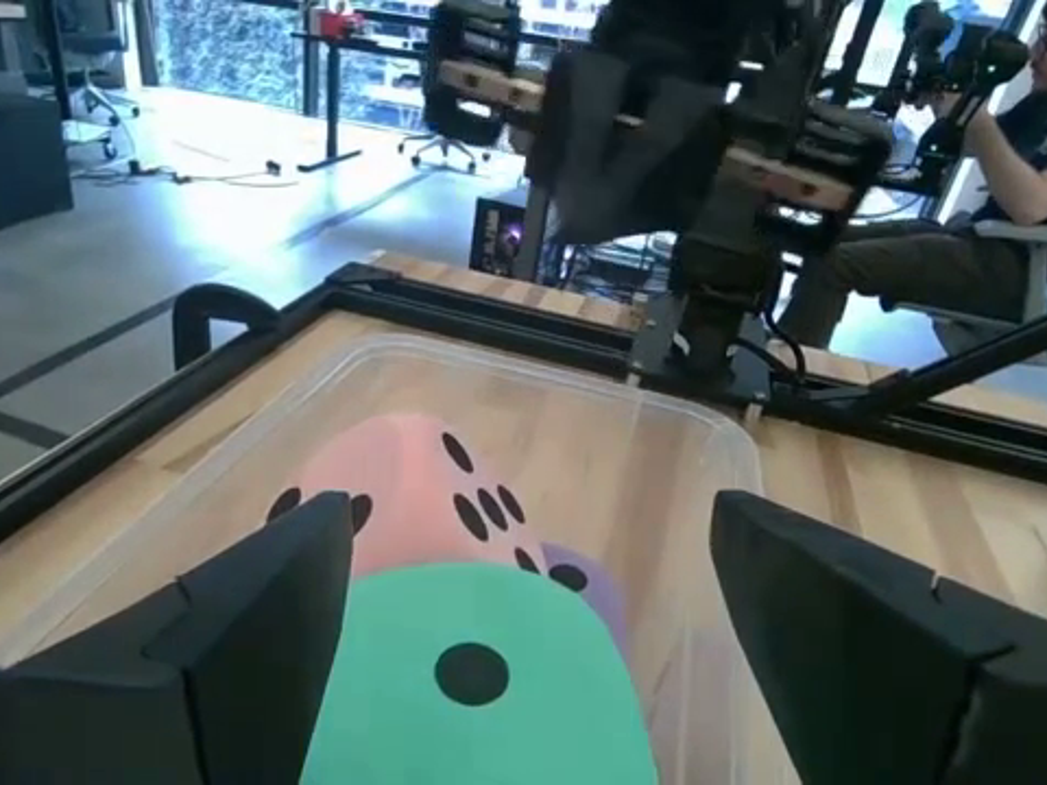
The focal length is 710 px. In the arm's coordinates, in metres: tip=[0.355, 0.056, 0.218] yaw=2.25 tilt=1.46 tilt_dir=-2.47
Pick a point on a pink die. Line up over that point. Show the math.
Pink die: at (437, 513)
Where the gripper would land: below the image
Gap right in the image ≈ -0.017 m
Gap up in the image ≈ 0.084 m
Image right, in the arm's axes = (cos(yaw), sin(yaw)) = (cos(2.25), sin(2.25)) = (-0.628, 0.778)
Image up, in the arm's axes = (-sin(yaw), cos(yaw)) = (-0.778, -0.628)
Move = gap right * image right + gap up * image up = -0.017 * (-0.628, 0.778) + 0.084 * (-0.778, -0.628) = (-0.055, -0.066) m
Target = tip + move = (0.355, 0.056) + (-0.055, -0.066) = (0.300, -0.010) m
Distance to move = sqrt((-0.055)^2 + (-0.066)^2) = 0.086 m
Lined up to begin with (within 0.02 m)? 0.086 >= 0.02, so no
